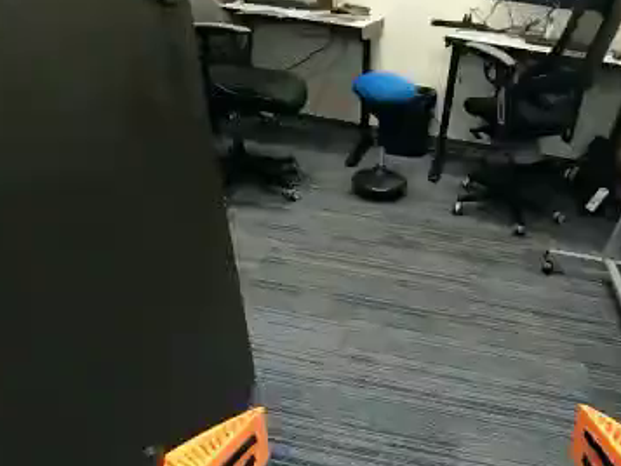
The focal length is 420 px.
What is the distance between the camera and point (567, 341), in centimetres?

138.0

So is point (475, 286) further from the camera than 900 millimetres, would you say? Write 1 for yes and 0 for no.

1

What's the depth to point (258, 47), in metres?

3.354

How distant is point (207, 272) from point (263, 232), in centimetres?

120.1

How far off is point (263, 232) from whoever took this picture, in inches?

83.2

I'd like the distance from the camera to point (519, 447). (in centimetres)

101.4

